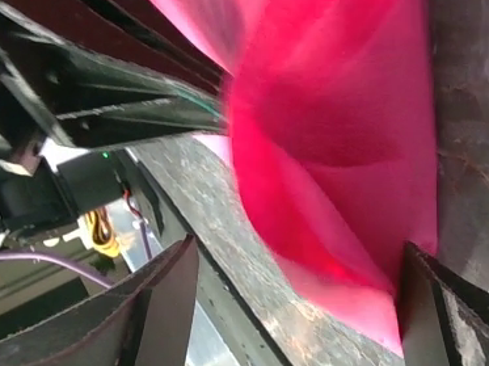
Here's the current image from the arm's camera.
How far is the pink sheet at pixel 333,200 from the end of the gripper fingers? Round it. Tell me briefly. The pink sheet at pixel 333,200 is located 2 centimeters from the end effector's fingertips.
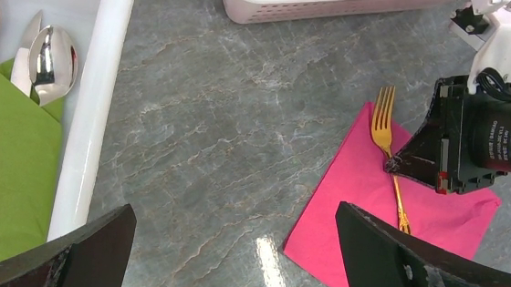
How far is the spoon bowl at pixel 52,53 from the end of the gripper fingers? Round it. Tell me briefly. The spoon bowl at pixel 52,53 is located 25 centimeters from the end effector's fingertips.
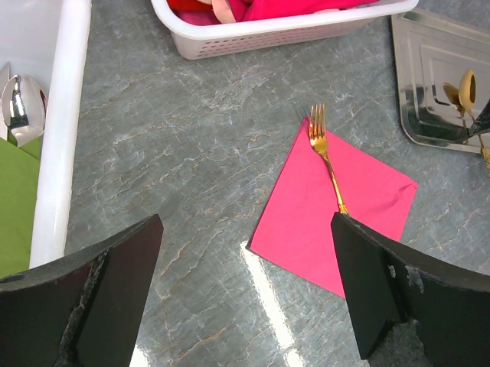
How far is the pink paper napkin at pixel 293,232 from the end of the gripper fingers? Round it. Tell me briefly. The pink paper napkin at pixel 293,232 is located 24 centimeters from the end effector's fingertips.
